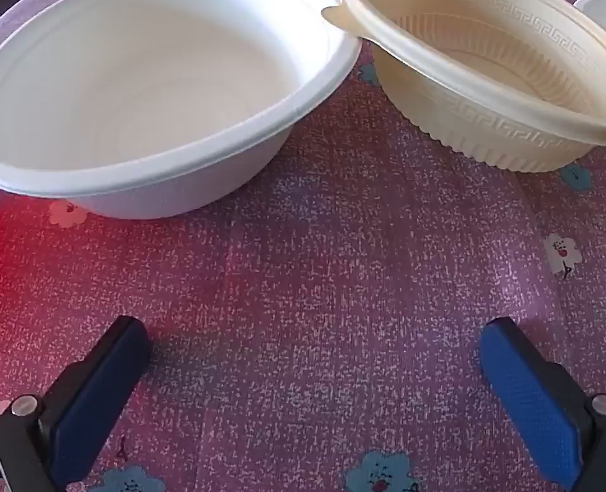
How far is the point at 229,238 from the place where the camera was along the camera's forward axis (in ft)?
0.493

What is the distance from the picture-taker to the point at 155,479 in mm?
106

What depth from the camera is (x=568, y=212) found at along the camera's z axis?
0.152 meters

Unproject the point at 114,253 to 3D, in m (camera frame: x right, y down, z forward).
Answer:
(-0.076, 0.004, 0.147)

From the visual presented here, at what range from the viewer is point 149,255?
0.147 m

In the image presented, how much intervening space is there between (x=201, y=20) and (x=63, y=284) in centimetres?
13.7

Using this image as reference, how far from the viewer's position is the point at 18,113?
12.7cm

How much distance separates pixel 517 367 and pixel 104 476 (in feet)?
0.438

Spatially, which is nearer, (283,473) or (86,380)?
(86,380)

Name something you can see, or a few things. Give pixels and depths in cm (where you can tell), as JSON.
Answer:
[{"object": "cream ribbed bowl", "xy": [502, 75]}, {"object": "large white bowl", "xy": [156, 82], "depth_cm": 17.0}]

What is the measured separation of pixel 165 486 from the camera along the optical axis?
0.105 metres

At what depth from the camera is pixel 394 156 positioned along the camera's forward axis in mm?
168

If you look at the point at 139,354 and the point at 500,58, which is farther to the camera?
the point at 500,58

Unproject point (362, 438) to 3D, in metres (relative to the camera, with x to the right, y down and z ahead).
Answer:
(0.018, 0.061, 0.114)

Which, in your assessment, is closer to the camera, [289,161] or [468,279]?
[468,279]

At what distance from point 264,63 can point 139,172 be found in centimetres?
10.3

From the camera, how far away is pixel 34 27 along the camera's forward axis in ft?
0.423

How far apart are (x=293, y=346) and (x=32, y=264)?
0.119 meters
